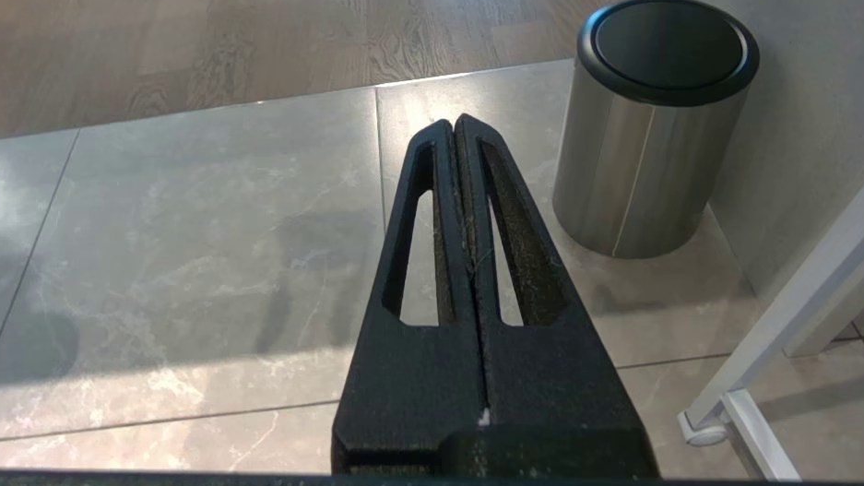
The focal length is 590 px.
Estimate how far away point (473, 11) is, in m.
1.241
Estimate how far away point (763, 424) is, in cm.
54.2
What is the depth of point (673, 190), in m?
0.744
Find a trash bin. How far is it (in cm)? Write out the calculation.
Location: (665, 68)
Opposite edges: (570, 98), (723, 154)
Apparent size = √((723 − 570)² + (154 − 98)²) = 163 px
Physical size ≈ 19.4 cm
Depth = focal length × physical size ÷ apparent size = 590 × 19.4 ÷ 163 = 70.2 cm
